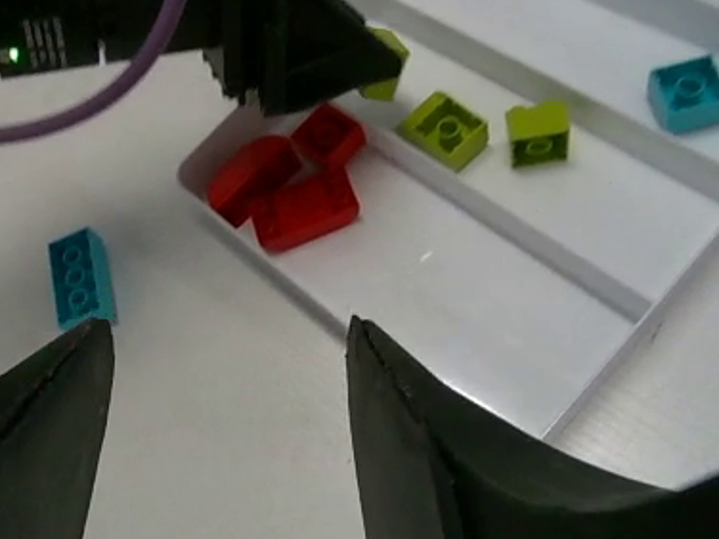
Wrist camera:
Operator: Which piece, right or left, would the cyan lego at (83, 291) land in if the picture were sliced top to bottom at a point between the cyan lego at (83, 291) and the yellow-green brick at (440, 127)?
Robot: Left
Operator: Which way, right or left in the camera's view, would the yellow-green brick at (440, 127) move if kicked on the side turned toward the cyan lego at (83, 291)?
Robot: Right
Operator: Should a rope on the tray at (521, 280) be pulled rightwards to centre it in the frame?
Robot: No
